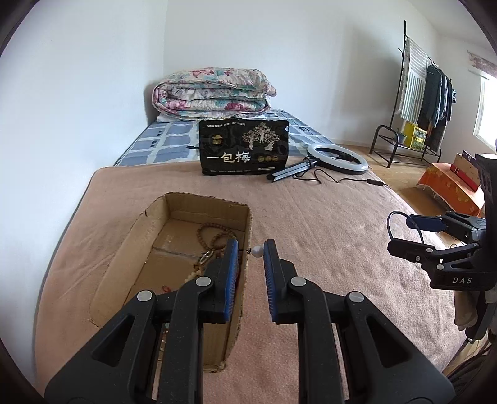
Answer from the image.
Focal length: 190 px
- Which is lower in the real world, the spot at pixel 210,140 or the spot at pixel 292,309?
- The spot at pixel 210,140
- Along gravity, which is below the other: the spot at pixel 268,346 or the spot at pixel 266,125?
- The spot at pixel 268,346
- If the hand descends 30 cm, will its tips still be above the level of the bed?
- Nope
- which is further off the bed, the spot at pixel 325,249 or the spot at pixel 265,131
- The spot at pixel 265,131
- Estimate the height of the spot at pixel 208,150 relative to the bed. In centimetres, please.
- 7.0 cm
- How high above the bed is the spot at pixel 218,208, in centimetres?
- 4.3 cm
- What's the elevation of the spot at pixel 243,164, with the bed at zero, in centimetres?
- 3.1 cm
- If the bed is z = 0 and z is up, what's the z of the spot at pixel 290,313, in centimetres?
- 18.7 cm
